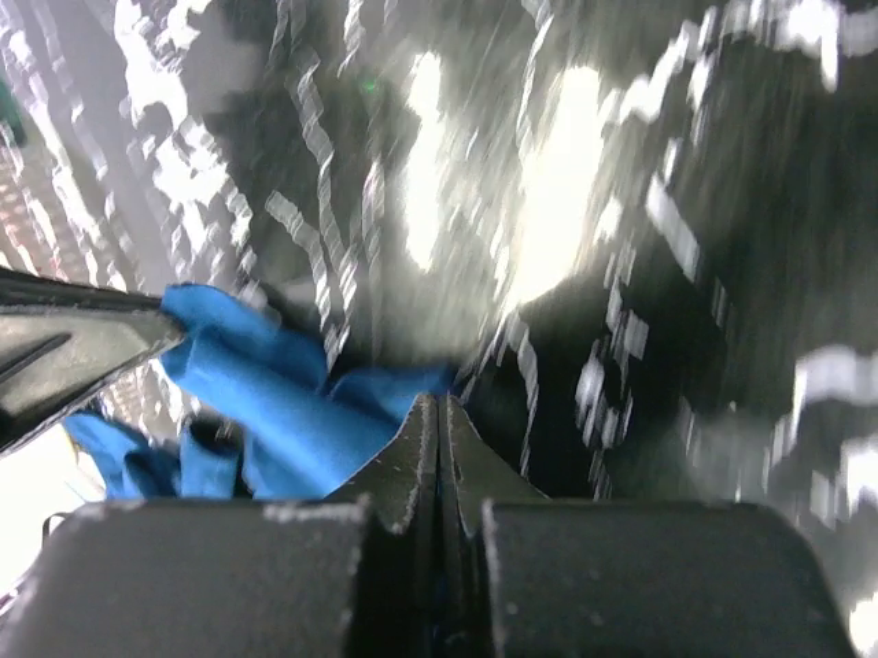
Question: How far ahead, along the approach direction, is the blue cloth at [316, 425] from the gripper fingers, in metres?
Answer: 0.006

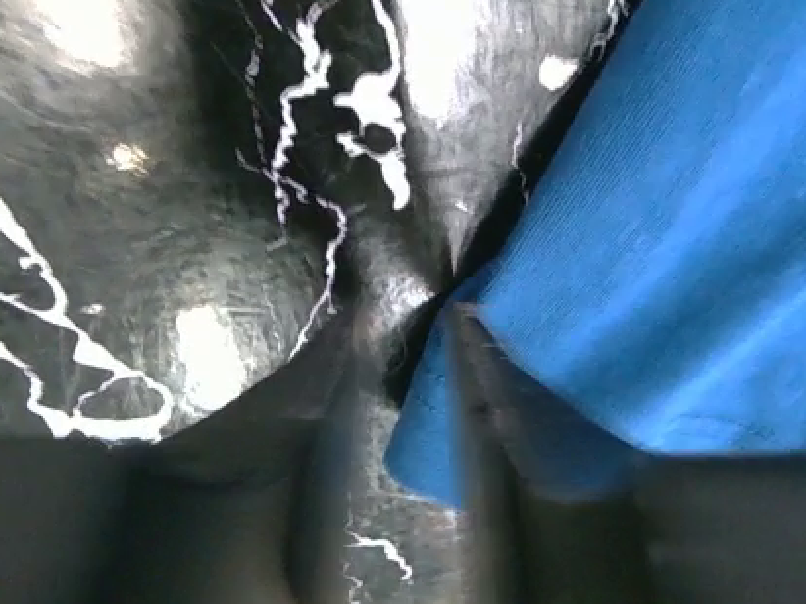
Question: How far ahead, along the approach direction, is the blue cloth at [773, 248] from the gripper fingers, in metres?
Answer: 0.015

